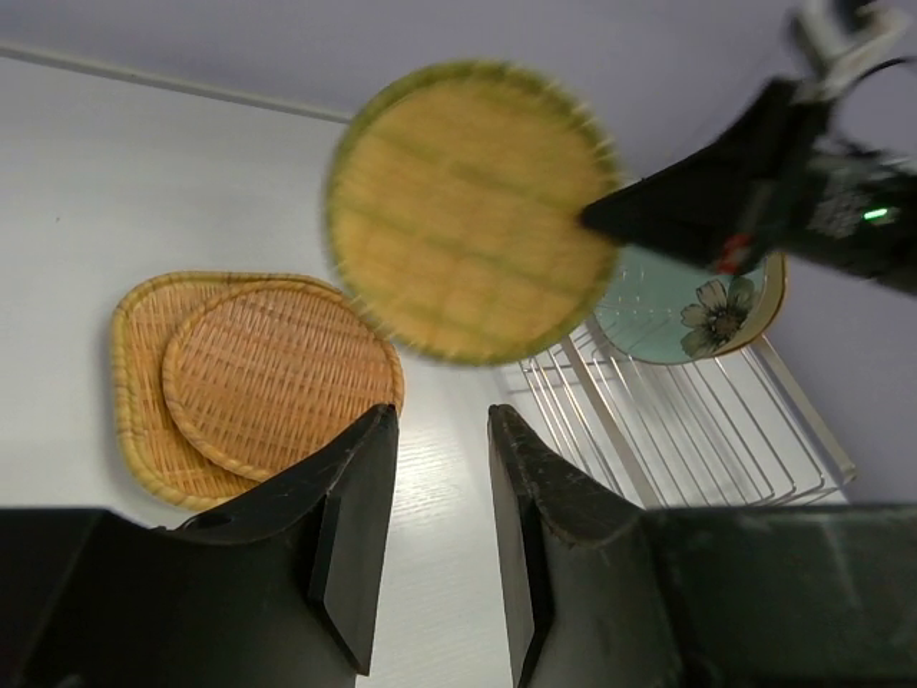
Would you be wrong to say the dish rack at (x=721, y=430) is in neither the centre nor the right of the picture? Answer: yes
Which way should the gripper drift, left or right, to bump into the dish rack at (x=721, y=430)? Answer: right
